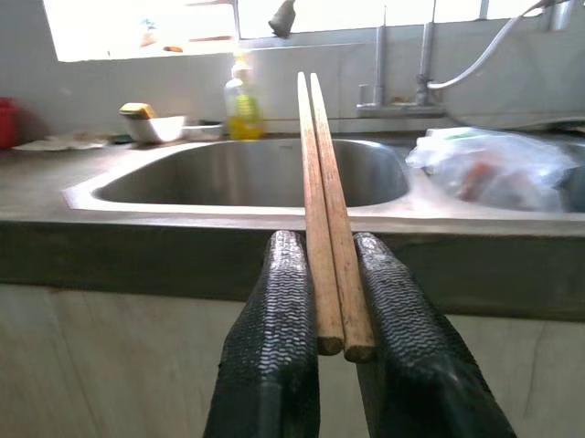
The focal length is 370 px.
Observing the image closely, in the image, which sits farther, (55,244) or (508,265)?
(55,244)

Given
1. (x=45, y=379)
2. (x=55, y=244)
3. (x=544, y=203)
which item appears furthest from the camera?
(x=45, y=379)

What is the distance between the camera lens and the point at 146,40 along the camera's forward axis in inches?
42.94

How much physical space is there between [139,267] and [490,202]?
1.386 ft

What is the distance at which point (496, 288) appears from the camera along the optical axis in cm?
33.2

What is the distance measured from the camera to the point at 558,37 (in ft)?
2.408

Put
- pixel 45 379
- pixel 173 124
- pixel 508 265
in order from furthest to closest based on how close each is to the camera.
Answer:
1. pixel 173 124
2. pixel 45 379
3. pixel 508 265

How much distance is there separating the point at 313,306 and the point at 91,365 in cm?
55.2

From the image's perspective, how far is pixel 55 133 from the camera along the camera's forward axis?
1002 mm

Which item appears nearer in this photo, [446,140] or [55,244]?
[55,244]

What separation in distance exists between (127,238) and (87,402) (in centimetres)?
32.6

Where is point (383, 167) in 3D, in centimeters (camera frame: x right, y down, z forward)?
(17.0, -9.1, 70.3)

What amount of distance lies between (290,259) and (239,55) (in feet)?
2.652

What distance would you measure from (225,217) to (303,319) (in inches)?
12.82

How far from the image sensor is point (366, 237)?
9.5 cm

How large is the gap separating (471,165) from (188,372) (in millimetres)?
449

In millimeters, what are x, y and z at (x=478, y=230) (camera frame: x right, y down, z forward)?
(162, 13, 324)

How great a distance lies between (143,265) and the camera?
392 mm

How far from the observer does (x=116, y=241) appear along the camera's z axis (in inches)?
15.27

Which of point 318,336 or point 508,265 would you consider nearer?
point 318,336

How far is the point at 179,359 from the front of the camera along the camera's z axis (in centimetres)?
47.0

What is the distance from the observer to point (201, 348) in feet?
1.485

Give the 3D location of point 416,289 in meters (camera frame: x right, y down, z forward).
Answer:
(0.024, 0.014, 0.072)
